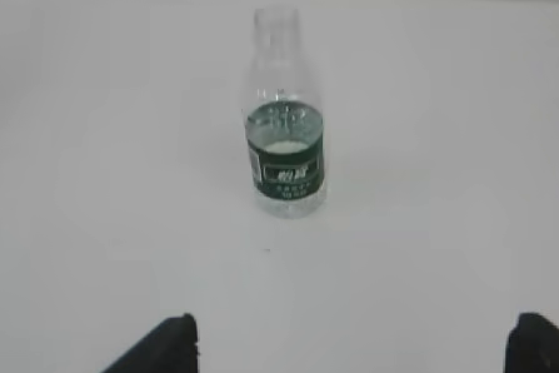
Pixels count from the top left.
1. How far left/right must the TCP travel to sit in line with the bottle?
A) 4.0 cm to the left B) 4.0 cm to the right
A) 4.0 cm to the left
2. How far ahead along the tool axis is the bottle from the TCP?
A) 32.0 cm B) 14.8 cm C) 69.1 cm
A) 32.0 cm
